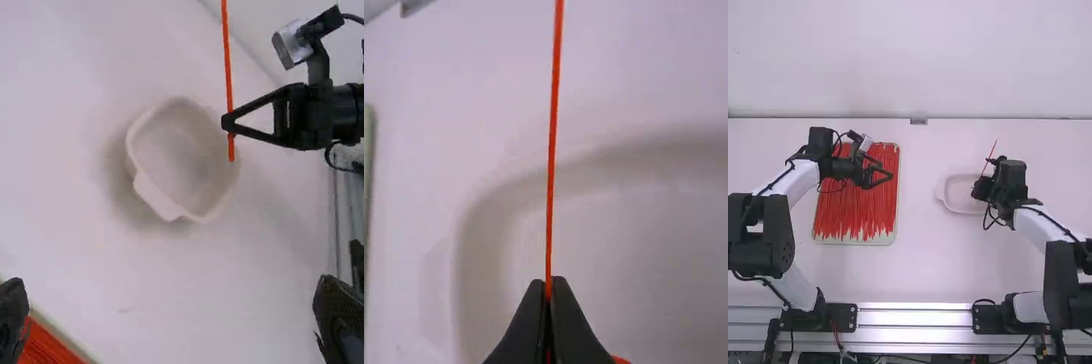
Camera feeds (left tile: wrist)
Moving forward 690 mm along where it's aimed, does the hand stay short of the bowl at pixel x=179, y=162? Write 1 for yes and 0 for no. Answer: 0
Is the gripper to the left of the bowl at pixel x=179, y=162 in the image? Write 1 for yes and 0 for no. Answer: 1
